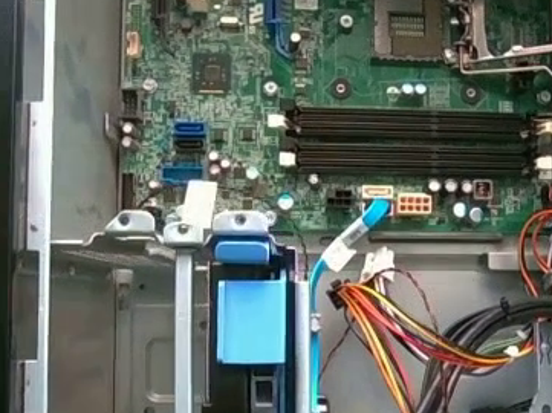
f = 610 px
straight-line distance the spot at pixel (x=427, y=295) to the green motherboard at (x=366, y=46) (m): 0.146
Distance (the spot at pixel (x=12, y=338), the spot at pixel (x=435, y=217)) (m): 0.228
camera depth of the green motherboard at (x=366, y=46) (m): 0.350
the spot at pixel (x=427, y=295) distance from lens (m): 0.338
the spot at pixel (x=58, y=260) distance from viewpoint (m): 0.261
